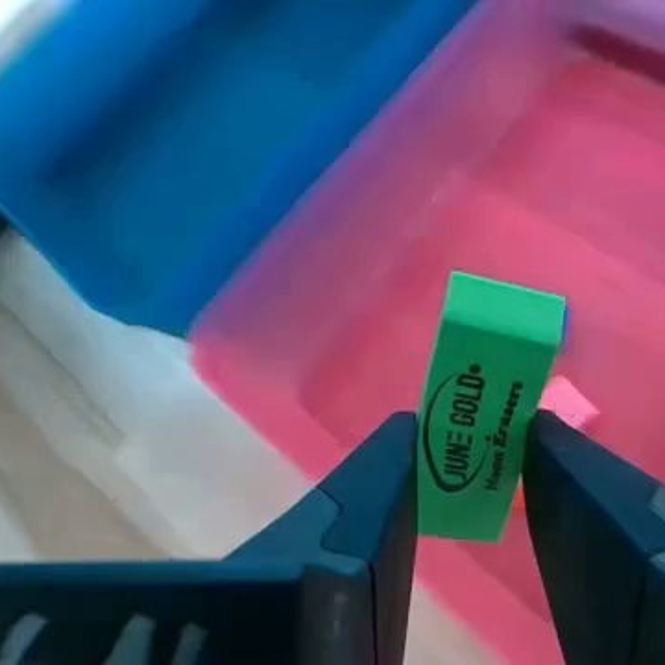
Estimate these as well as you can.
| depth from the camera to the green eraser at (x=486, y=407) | 9.5 centimetres |
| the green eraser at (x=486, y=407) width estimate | 1.7 centimetres |
